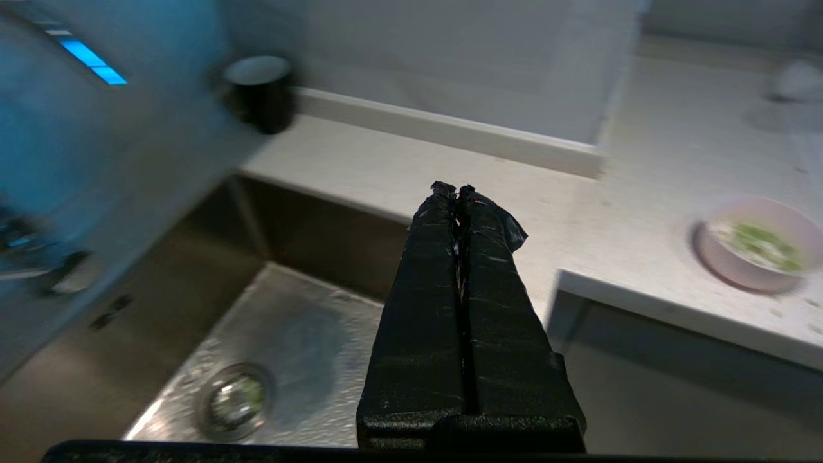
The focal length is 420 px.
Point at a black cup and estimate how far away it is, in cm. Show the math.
Pixel: (258, 74)
Edges: (242, 105), (292, 77)
Size in the image = sqrt((292 - 242)^2 + (105 - 77)^2) = 57 px
Physical size: about 8.8 cm
Depth = focal length * physical size / size in the image = 420 * 8.8 / 57 = 64.8 cm
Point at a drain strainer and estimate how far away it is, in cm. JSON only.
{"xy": [235, 397], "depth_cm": 62.6}
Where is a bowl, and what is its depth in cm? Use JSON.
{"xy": [755, 211], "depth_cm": 49.7}
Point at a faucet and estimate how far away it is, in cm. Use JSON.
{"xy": [44, 26], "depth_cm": 47.4}
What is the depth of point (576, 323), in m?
0.58
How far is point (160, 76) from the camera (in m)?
0.61
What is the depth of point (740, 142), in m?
0.63
